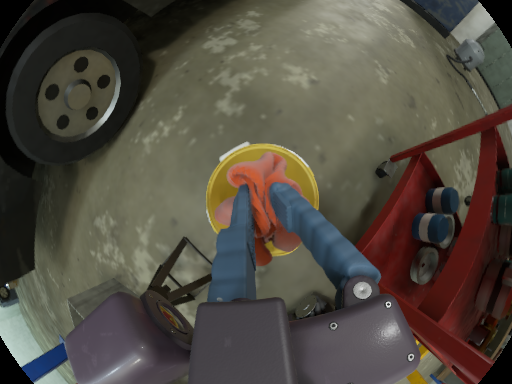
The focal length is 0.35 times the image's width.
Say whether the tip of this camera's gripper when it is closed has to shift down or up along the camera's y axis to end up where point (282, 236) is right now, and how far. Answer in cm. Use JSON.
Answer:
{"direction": "down", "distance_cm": 4.5}

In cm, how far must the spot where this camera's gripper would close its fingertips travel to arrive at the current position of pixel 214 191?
27.8

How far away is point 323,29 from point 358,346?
1.341 meters

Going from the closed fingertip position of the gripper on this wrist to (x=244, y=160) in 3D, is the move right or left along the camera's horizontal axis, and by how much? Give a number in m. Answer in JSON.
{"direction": "left", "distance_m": 0.027}

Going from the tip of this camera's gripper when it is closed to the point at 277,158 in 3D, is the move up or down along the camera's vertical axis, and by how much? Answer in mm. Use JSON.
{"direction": "up", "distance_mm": 58}

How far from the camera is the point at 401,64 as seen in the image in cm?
68.3

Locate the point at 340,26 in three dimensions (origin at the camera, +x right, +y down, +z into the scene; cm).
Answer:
(57.2, -112.0, 72.1)

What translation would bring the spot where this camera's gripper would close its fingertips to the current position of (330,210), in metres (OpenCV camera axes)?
(0.305, 0.068, 0.462)

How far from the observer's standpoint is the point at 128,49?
443 millimetres

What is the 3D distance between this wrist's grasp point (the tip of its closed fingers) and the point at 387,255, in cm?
51.7

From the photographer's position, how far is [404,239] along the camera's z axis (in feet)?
1.397

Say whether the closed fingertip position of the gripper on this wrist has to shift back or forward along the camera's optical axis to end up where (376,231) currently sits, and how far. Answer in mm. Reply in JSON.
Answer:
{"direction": "forward", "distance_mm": 191}

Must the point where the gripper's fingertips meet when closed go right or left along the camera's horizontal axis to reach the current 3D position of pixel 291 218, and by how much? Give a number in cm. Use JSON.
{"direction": "right", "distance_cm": 3.8}

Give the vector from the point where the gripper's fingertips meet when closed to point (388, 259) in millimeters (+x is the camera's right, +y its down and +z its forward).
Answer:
(430, 210, 223)

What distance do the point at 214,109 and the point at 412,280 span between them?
1078 mm

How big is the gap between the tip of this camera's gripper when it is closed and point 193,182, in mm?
562

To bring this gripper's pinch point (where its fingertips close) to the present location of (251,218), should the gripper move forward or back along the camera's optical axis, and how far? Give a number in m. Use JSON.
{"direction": "back", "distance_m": 0.036}

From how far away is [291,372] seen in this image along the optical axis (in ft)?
0.095

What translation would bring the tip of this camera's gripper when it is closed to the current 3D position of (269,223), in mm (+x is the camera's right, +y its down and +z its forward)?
(19, 26, -27)

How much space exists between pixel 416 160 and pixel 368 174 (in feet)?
0.868
